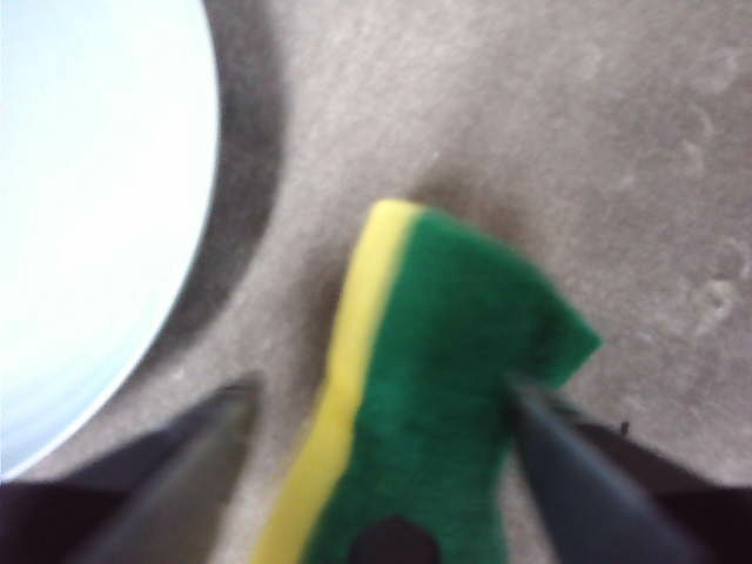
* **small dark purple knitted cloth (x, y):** Can't see any small dark purple knitted cloth.
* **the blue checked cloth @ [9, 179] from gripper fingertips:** Blue checked cloth not found.
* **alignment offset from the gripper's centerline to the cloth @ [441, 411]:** Right 0.014 m, down 0.006 m.
